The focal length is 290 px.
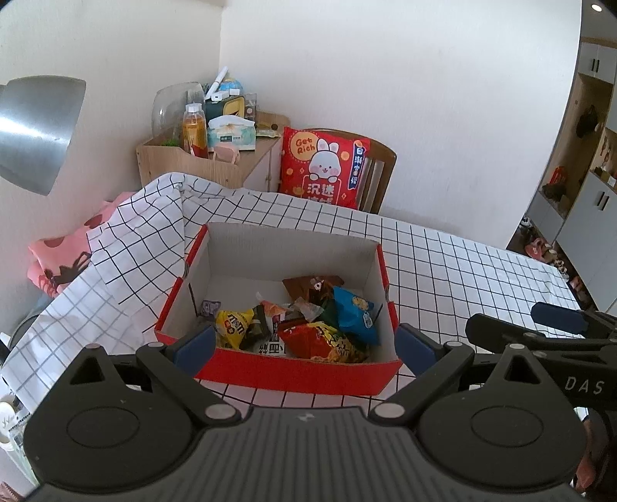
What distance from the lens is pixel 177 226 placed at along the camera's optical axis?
21.82 inches

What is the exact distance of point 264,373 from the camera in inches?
12.02

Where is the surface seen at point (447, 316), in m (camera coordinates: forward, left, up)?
(0.475, -0.258, -0.108)

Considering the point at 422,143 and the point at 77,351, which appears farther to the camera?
the point at 422,143

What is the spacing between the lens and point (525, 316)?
0.485 meters

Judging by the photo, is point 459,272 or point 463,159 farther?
point 463,159

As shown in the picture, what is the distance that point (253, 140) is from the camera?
2.762 ft

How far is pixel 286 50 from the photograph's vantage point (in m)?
0.957

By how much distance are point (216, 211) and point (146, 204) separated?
0.167 meters

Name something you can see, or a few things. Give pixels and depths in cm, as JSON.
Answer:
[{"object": "red-orange bag", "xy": [320, 342], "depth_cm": 34.9}, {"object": "table", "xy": [463, 270], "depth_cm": 57.9}, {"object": "cluttered wooden cabinet", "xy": [208, 162], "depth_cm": 68.5}, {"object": "blue bag", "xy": [355, 315], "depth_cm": 36.0}, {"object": "red cardboard box", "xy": [293, 373], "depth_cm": 29.8}, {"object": "red rabbit cushion", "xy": [322, 168], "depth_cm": 109.8}]

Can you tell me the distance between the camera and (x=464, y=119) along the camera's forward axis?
100.0 cm

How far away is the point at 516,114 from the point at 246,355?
1.388m

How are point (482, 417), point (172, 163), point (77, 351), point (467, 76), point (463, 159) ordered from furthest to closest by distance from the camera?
point (463, 159) → point (467, 76) → point (172, 163) → point (77, 351) → point (482, 417)

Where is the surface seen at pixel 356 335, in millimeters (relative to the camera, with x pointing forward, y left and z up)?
(358, -66, -101)

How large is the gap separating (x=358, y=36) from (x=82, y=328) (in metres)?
1.246

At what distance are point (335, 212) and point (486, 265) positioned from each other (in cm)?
39.8

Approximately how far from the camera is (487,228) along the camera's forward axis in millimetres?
1293

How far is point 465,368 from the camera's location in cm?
7.8
